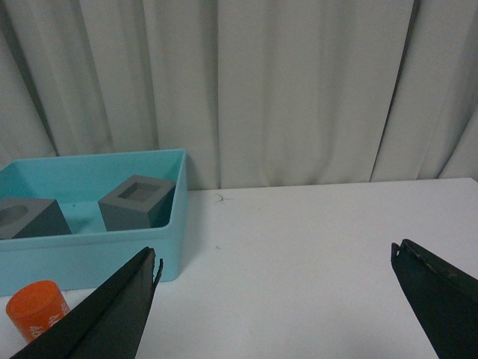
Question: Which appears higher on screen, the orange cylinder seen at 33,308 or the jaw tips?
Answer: The jaw tips

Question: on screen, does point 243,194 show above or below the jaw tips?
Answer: Above

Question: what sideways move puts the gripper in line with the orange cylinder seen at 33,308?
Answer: Left 8.3 inches

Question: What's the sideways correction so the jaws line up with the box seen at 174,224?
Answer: Left 3.7 inches

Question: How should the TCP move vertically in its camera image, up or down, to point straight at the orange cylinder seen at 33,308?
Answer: Down

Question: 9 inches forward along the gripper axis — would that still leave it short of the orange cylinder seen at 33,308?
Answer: No

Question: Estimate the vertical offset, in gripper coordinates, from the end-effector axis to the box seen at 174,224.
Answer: Down 6.7 inches

